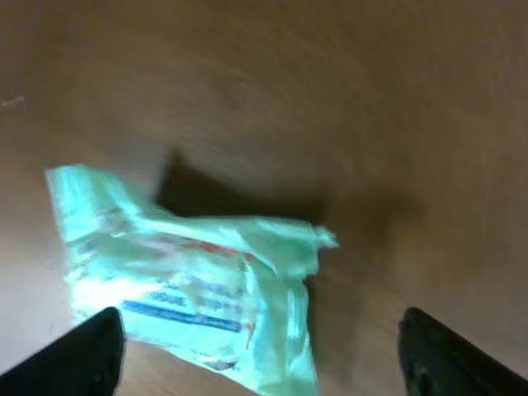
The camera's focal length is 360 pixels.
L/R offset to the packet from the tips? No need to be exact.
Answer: left: 2 centimetres
